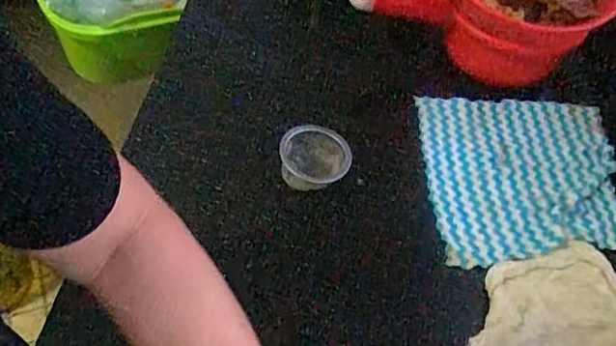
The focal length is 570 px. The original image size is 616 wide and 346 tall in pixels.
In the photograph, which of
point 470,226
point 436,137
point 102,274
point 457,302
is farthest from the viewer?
point 436,137

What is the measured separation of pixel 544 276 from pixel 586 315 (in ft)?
0.161

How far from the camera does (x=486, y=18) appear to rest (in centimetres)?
64.4

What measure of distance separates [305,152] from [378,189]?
0.087m

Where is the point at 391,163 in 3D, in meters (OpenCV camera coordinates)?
(0.092, -0.010, 0.629)

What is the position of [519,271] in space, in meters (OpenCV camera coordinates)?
(0.204, 0.094, 0.549)

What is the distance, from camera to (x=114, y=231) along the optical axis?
321 millimetres

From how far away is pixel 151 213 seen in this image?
326 mm

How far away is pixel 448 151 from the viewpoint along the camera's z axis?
0.644 meters

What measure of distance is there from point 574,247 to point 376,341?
0.228m

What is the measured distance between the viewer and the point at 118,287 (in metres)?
0.323

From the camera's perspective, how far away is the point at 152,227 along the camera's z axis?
0.324 meters

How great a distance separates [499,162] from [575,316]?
185 mm

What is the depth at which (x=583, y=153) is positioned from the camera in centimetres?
65.7

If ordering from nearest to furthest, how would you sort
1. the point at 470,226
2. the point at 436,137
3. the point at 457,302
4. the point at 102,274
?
the point at 102,274 → the point at 457,302 → the point at 470,226 → the point at 436,137

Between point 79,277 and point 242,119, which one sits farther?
point 242,119

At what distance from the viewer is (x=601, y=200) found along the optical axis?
61.7 cm

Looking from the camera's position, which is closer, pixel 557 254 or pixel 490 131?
pixel 557 254

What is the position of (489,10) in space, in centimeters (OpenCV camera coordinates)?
(20.0, -18.0, 63.1)

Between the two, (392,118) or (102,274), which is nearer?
(102,274)

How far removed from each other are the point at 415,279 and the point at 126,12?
1.755ft

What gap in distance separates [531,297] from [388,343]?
141 mm

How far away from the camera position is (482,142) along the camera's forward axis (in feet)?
2.142
